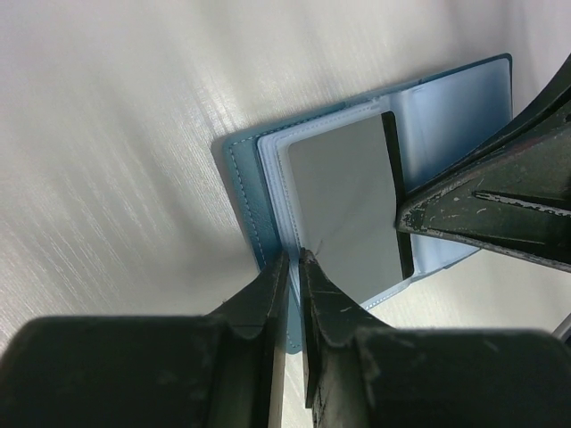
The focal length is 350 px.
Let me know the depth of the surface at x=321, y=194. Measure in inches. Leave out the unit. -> 5.8
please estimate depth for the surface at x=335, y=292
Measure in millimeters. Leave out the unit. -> 98
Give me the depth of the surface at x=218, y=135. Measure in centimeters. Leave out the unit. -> 13.1
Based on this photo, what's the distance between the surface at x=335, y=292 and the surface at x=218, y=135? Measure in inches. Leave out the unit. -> 2.9
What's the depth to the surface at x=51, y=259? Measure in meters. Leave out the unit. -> 0.113
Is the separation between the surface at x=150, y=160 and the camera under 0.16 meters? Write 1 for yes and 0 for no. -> 1
